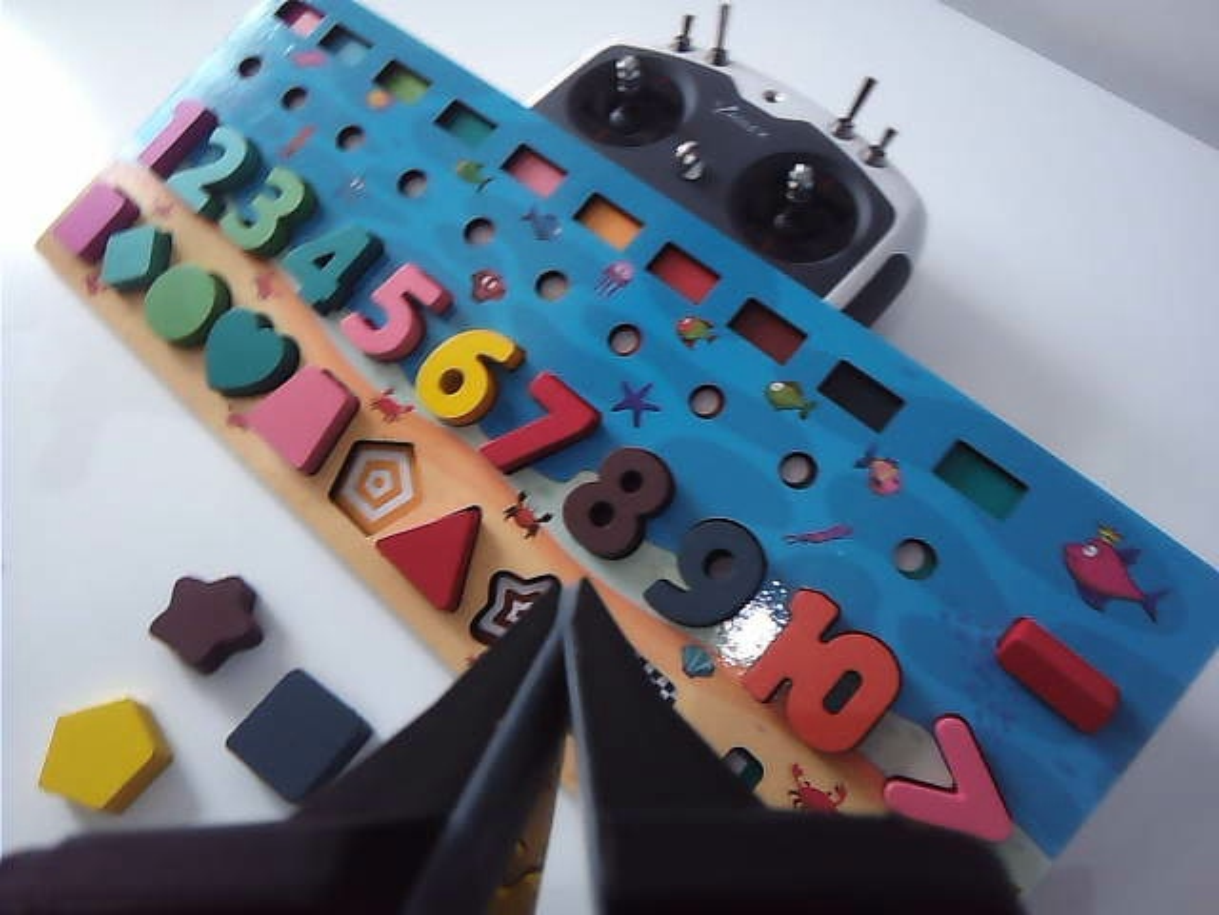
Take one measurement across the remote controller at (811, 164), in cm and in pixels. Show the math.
Actual size ≈ 15.2 cm
Edges: (627, 43), (920, 236)
Apparent size = sqrt((920 - 627)^2 + (236 - 43)^2) = 351 px
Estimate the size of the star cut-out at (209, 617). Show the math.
Actual size ≈ 3.3 cm
Edges: (174, 588), (247, 649)
Apparent size = sqrt((247 - 174)^2 + (649 - 588)^2) = 95 px
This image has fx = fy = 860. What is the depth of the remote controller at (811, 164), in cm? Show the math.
Depth = focal length * actual size / apparent size = 860 * 15.2 / 351 = 37.2 cm
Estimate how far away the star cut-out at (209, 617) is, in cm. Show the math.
Depth = focal length * actual size / apparent size = 860 * 3.3 / 95 = 29.9 cm
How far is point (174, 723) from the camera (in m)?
0.29
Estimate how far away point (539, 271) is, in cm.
32.5
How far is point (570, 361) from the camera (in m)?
0.31
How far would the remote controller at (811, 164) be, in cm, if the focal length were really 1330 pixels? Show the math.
Depth = focal length * actual size / apparent size = 1330 * 15.2 / 351 = 57.6 cm
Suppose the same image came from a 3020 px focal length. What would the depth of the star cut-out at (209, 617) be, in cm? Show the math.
Depth = focal length * actual size / apparent size = 3020 * 3.3 / 95 = 104.9 cm
